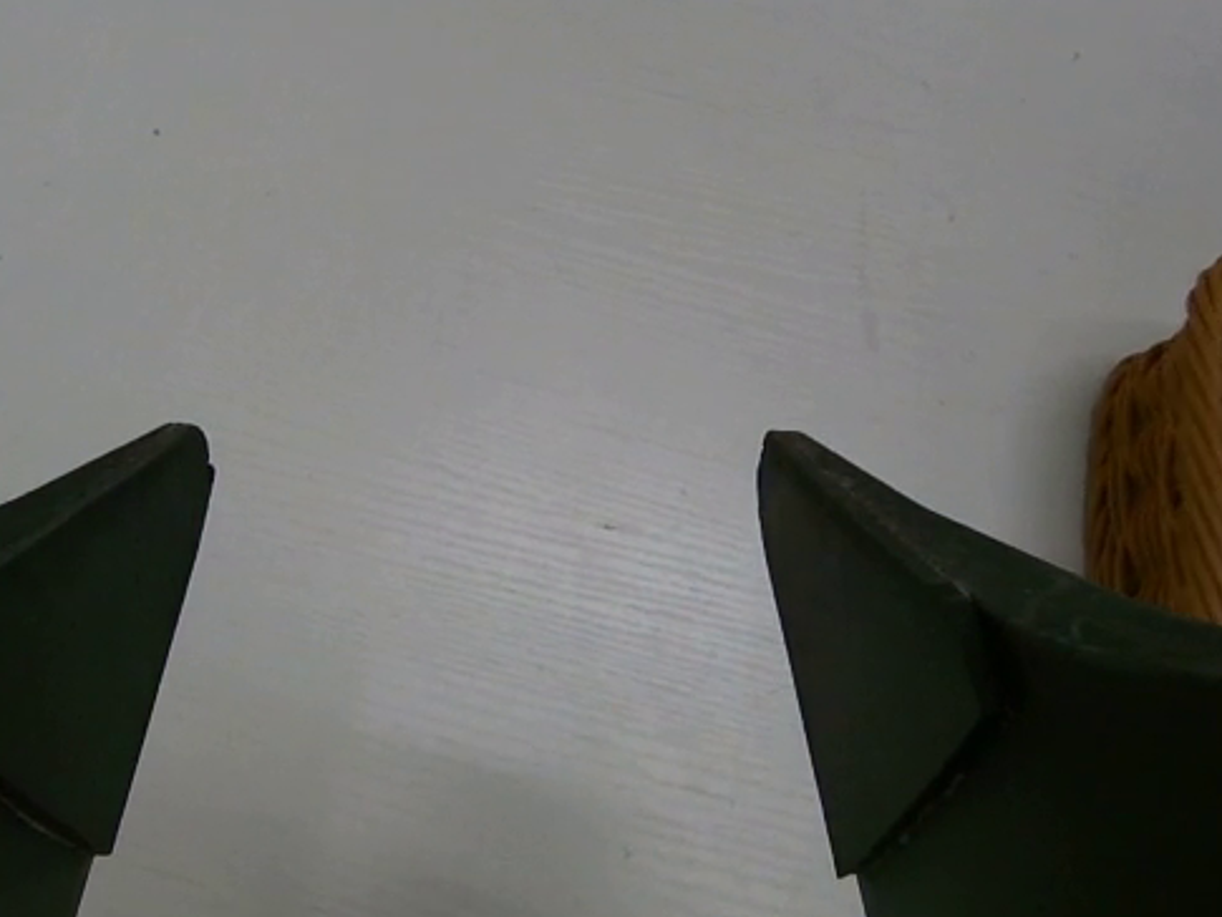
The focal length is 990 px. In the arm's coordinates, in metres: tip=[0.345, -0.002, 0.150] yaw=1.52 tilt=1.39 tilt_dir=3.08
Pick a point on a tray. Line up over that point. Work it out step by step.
Tray: pixel (1203, 432)
Going straight down, the gripper lands at: (450, 646)
Error right in the image ≈ 0.187 m
Error up in the image ≈ 0.044 m
Image right, in the arm's axes = (cos(yaw), sin(yaw)) = (cos(1.52), sin(1.52)) = (0.051, 0.999)
Image up, in the arm's axes = (-sin(yaw), cos(yaw)) = (-0.999, 0.051)
Move = error right × image right + error up × image up = 0.187 × (0.051, 0.999) + 0.044 × (-0.999, 0.051) = (-0.034, 0.189) m
Target = tip + move = (0.345, -0.002) + (-0.034, 0.189) = (0.311, 0.187) m
Length of the move = √((-0.034)² + 0.189²) = 0.192 m
Lined up already (within 0.02 m)? 0.192 ≥ 0.02, so no
